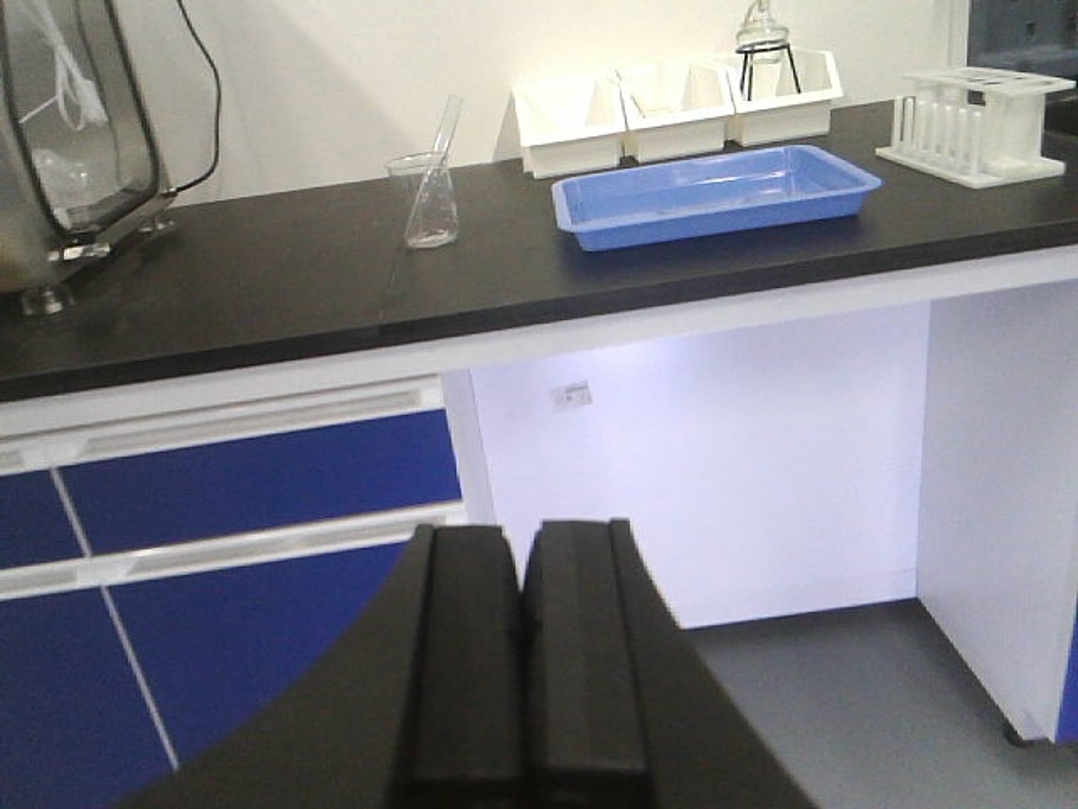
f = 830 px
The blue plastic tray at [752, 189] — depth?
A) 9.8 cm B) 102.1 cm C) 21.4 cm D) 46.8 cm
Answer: B) 102.1 cm
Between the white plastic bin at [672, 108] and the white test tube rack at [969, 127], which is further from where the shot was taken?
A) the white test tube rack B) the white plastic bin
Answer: B) the white plastic bin
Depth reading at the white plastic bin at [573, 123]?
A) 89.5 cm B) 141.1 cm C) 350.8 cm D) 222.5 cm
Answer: B) 141.1 cm
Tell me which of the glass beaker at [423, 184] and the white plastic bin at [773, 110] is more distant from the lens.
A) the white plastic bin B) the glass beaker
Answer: A) the white plastic bin
